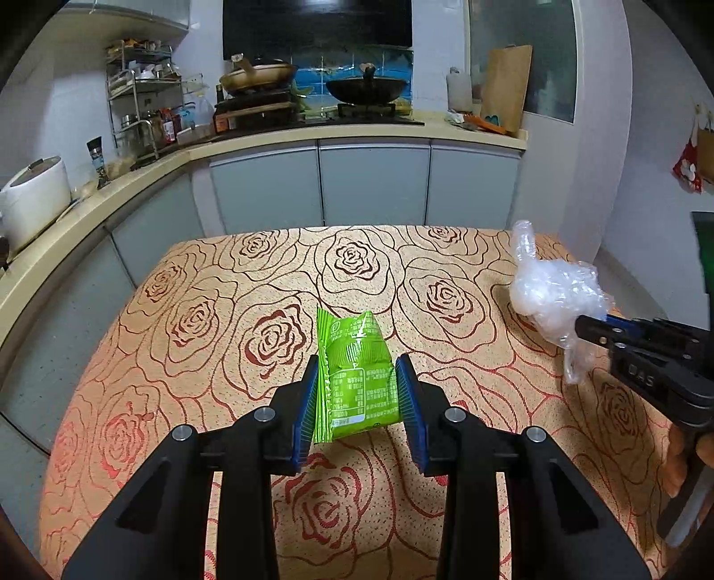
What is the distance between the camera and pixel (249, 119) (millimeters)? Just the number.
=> 837
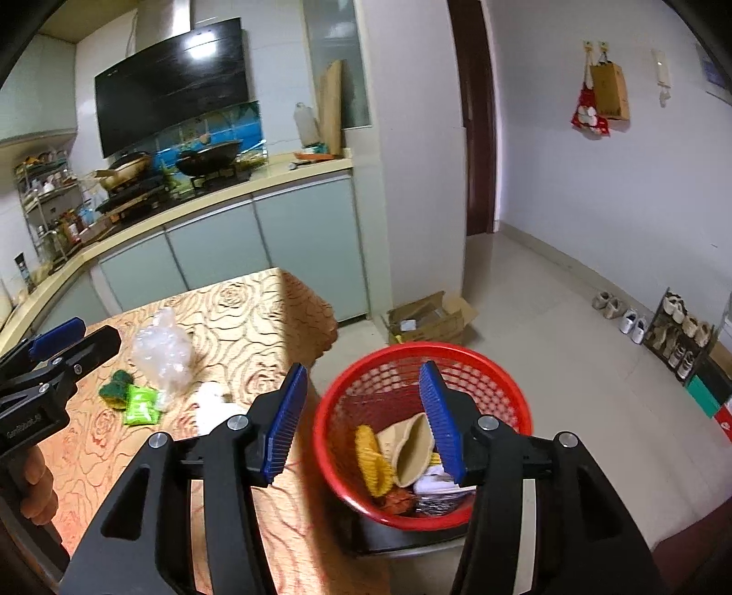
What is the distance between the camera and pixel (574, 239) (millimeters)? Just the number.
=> 1456
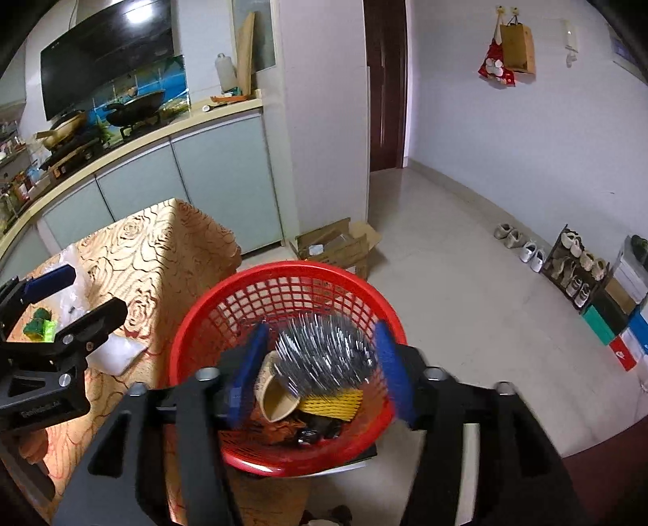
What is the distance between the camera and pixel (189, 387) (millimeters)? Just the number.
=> 64
